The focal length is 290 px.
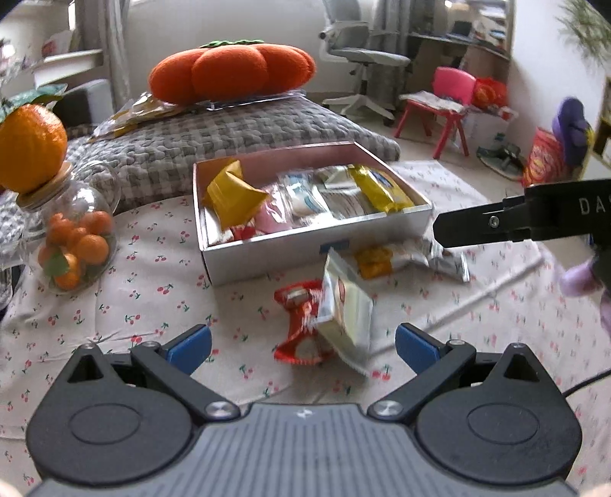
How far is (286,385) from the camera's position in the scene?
0.649ft

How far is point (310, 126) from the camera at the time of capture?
43.4 cm

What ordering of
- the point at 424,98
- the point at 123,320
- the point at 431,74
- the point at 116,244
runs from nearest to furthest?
the point at 123,320, the point at 116,244, the point at 424,98, the point at 431,74

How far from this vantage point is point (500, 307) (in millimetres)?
245

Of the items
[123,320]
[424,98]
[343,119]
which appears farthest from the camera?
[424,98]

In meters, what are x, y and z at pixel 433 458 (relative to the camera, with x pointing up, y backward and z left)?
(-0.040, -0.043, -0.026)

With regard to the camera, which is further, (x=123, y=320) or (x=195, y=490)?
(x=123, y=320)

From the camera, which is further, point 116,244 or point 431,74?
point 431,74

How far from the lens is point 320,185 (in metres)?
0.344

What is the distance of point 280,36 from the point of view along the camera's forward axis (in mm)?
1638

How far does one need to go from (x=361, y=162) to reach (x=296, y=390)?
1.134 feet

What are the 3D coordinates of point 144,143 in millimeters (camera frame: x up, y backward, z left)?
(184, -370, 250)

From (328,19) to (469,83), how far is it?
0.951 metres

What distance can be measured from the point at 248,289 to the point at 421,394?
0.705ft

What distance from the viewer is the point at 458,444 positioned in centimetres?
4.4

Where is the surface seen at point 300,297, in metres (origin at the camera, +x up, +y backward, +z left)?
(-0.029, -0.220, 0.002)

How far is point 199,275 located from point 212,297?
0.035 meters

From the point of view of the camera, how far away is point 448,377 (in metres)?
0.069

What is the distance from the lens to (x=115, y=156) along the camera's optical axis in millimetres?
346

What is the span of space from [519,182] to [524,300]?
1.441 meters

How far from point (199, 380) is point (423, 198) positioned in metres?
0.296

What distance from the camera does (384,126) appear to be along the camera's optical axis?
1650 mm

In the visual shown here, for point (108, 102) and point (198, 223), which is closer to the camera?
point (198, 223)
